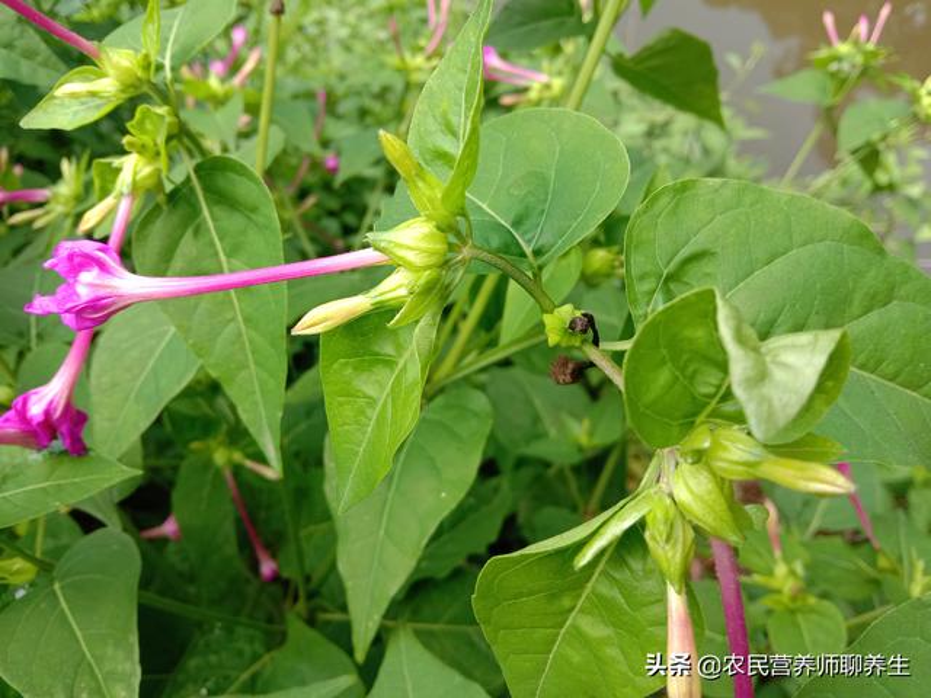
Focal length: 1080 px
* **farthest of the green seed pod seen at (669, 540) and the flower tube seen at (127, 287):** flower tube
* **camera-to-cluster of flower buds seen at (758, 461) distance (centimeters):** 11.7
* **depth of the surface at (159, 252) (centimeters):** 16.4
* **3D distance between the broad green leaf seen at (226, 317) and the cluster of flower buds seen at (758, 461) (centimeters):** 8.1
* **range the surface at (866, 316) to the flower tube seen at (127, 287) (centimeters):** 9.3
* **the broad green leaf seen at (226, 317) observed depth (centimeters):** 16.0
